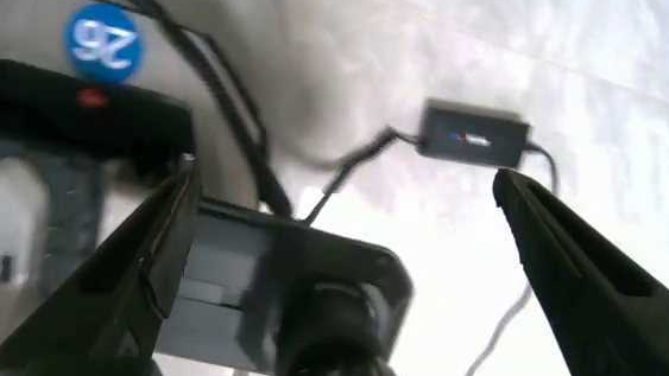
less depth (pixel [330, 121] vs pixel [87, 84]) - pixel [87, 84]
depth at pixel [579, 107] - 78.8 centimeters
point-to-point distance pixel [658, 102]–pixel [604, 195] - 20.9 centimeters
pixel [559, 368] distance from viewpoint - 92.2 centimeters
